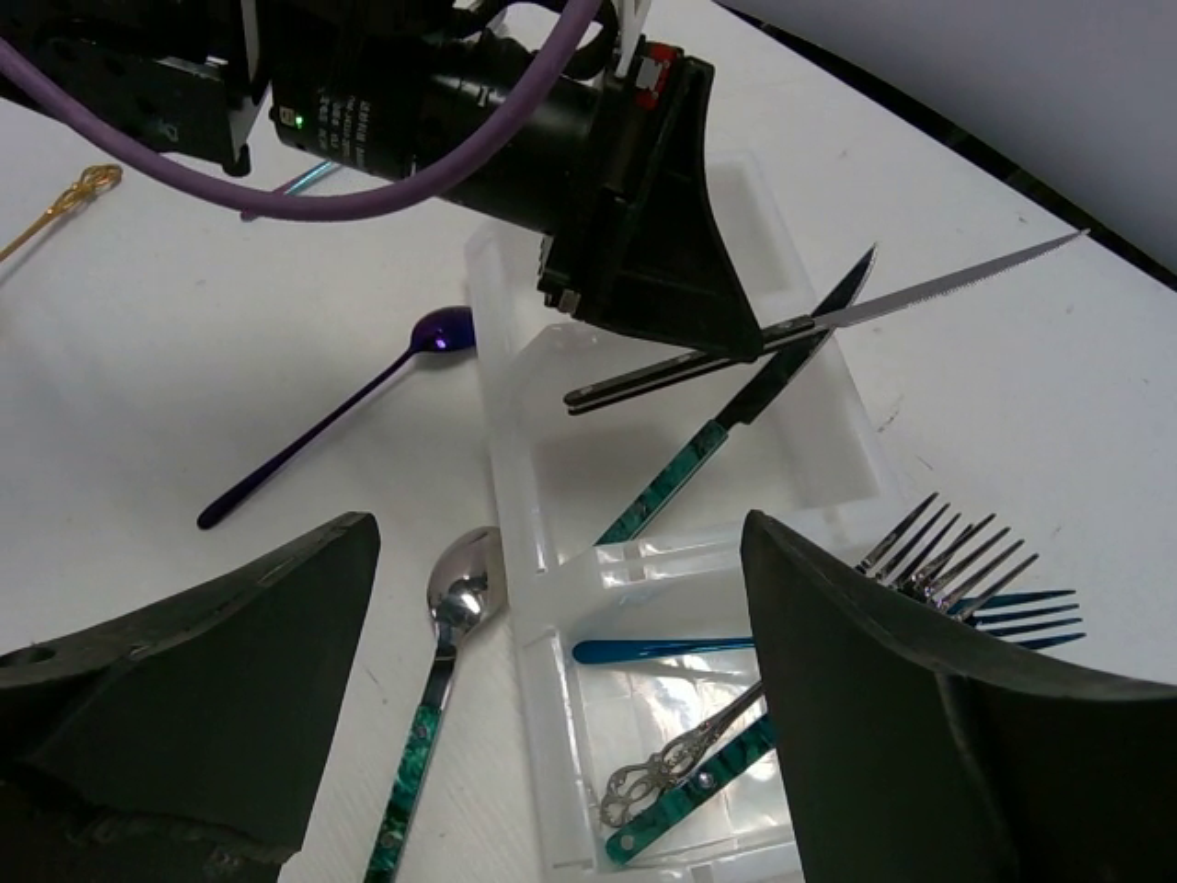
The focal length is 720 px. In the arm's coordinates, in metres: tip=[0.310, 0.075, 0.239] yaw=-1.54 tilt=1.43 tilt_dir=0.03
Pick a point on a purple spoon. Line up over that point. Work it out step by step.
Purple spoon: at (447, 330)
Where the gripper would land: (569, 712)
Error right in the image ≈ -0.078 m
Error up in the image ≈ 0.230 m
Image right, in the arm's axes = (cos(yaw), sin(yaw)) = (cos(-1.54), sin(-1.54)) = (0.031, -1.000)
Image up, in the arm's axes = (-sin(yaw), cos(yaw)) = (1.000, 0.031)
Move = error right · image right + error up · image up = -0.078 · (0.031, -1.000) + 0.230 · (1.000, 0.031) = (0.228, 0.085) m
Goal = tip + move = (0.310, 0.075) + (0.228, 0.085) = (0.538, 0.160) m
Length of the move = √(0.228² + 0.085²) = 0.243 m
Lined up already (within 0.02 m)? 0.243 ≥ 0.02, so no
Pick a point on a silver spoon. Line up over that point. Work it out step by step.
Silver spoon: at (468, 580)
Where the gripper would land: (569, 712)
Error right in the image ≈ -0.054 m
Error up in the image ≈ 0.074 m
Image right, in the arm's axes = (cos(yaw), sin(yaw)) = (cos(-1.54), sin(-1.54)) = (0.031, -1.000)
Image up, in the arm's axes = (-sin(yaw), cos(yaw)) = (1.000, 0.031)
Move = error right · image right + error up · image up = -0.054 · (0.031, -1.000) + 0.074 · (1.000, 0.031) = (0.072, 0.056) m
Goal = tip + move = (0.310, 0.075) + (0.072, 0.056) = (0.382, 0.131) m
Length of the move = √(0.072² + 0.056²) = 0.091 m
Lined up already (within 0.02 m)? 0.091 ≥ 0.02, so no
